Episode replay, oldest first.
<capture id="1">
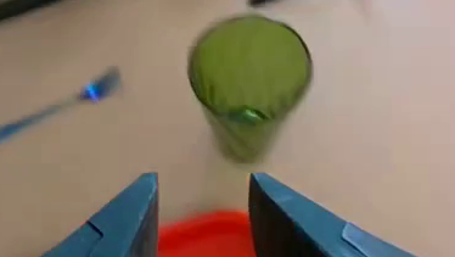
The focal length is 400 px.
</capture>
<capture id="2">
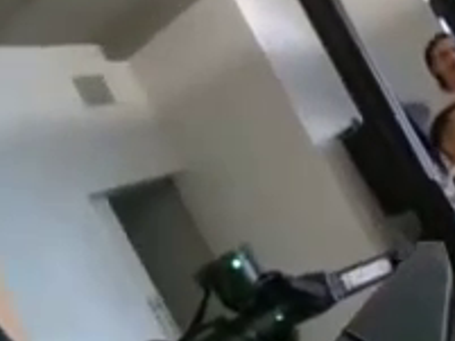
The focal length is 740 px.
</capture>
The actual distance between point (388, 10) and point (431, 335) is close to 463 cm.
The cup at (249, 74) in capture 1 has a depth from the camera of 38 cm.
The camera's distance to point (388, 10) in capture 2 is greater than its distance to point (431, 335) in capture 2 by 441 cm.
